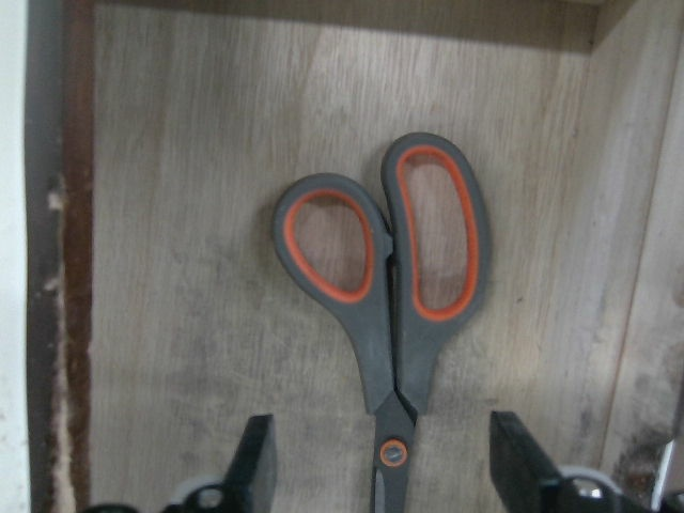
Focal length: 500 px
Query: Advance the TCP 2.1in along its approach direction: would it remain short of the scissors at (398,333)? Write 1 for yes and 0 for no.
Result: 0
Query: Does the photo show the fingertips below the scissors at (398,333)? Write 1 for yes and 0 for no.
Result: 1
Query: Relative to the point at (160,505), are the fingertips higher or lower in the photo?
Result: higher
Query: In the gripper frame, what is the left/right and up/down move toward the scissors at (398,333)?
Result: 0.3in to the right; 1.1in up
